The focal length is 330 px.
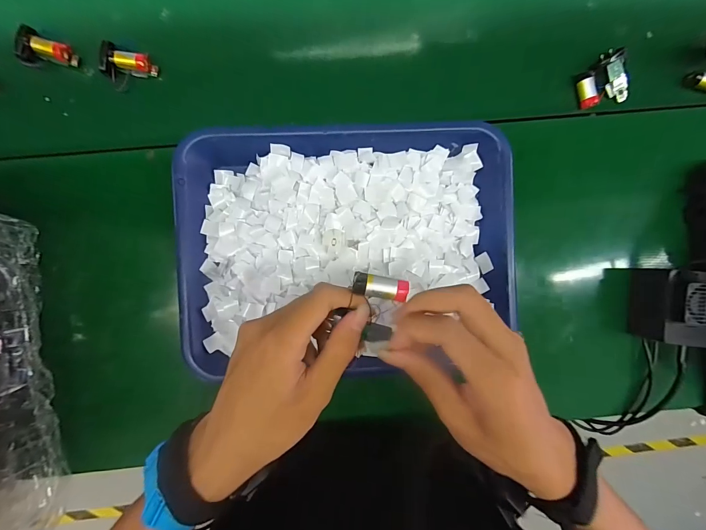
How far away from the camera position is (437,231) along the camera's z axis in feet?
1.144

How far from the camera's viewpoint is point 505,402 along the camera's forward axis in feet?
0.591

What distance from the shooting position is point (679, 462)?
1.225 meters

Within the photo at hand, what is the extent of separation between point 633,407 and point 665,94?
369 mm

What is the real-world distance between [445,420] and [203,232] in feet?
0.920

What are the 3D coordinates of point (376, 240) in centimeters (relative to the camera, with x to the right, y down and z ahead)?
(2.5, -2.5, 34.2)

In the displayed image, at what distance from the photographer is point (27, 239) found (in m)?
0.335

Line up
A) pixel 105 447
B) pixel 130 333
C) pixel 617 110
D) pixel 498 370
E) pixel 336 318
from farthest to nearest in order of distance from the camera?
pixel 130 333, pixel 105 447, pixel 617 110, pixel 336 318, pixel 498 370

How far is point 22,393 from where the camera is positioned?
0.316 m

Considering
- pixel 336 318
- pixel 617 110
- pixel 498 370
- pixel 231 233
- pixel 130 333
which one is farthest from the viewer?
pixel 130 333

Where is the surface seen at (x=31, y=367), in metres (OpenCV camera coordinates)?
(-0.324, 0.103, 0.330)

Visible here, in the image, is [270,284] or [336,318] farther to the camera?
[270,284]

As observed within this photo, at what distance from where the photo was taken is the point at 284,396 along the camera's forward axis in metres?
0.194

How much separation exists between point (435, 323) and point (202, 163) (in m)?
0.284

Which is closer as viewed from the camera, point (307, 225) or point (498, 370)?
point (498, 370)

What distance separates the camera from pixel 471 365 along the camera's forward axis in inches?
7.27

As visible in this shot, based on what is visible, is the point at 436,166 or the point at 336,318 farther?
the point at 436,166

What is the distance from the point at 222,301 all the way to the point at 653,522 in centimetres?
193.6

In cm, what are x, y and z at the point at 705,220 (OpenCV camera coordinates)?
(39.0, -4.9, 36.2)

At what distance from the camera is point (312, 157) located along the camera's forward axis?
0.342 meters

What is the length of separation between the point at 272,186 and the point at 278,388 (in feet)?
0.715

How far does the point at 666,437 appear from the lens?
3.948 ft

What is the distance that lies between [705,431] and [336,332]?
170.4cm
